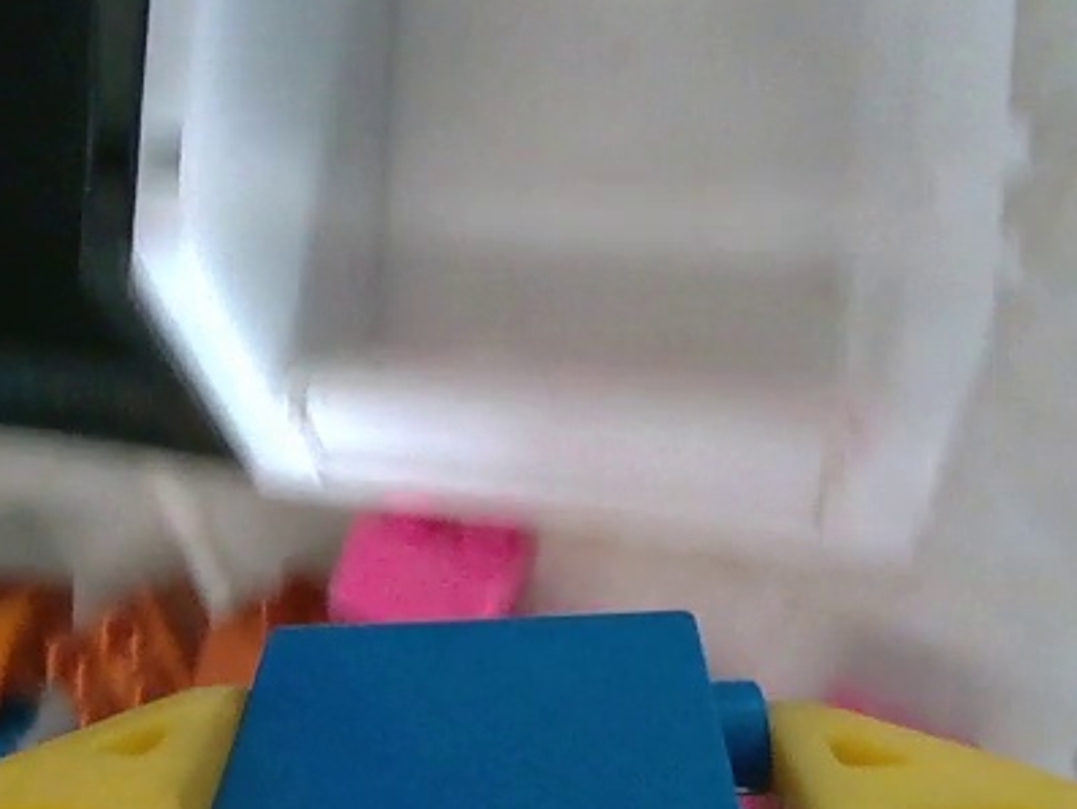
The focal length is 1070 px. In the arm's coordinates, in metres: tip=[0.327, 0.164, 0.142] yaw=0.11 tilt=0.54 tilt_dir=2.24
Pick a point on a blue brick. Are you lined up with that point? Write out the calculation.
Blue brick: at (473, 802)
Where the gripper would land: (479, 754)
Offset right in the picture ≈ 0.005 m
Offset up in the picture ≈ 0.002 m
Picture right, in the arm's axes = (cos(yaw), sin(yaw)) = (cos(0.11), sin(0.11)) = (0.994, 0.110)
Picture up, in the arm's axes = (-sin(yaw), cos(yaw)) = (-0.110, 0.994)
Move = offset right * picture right + offset up * picture up = 0.005 * (0.994, 0.110) + 0.002 * (-0.110, 0.994) = (0.005, 0.003) m
Target = tip + move = (0.327, 0.164) + (0.005, 0.003) = (0.332, 0.167) m
Distance to move = sqrt(0.005^2 + 0.003^2) = 0.006 m
Lined up (within 0.02 m)? 0.006 < 0.02, so yes
